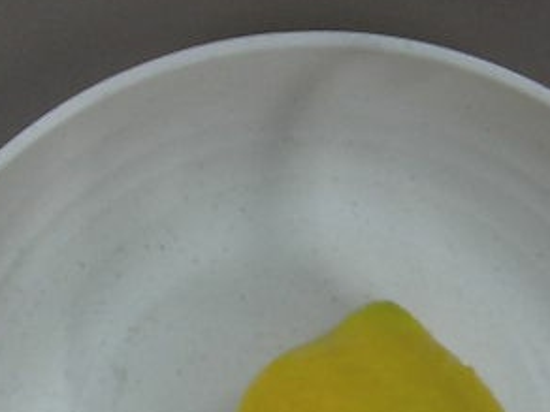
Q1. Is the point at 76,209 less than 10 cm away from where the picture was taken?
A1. No.

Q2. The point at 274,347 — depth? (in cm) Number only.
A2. 20.0

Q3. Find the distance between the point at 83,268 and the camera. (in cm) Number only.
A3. 19.7

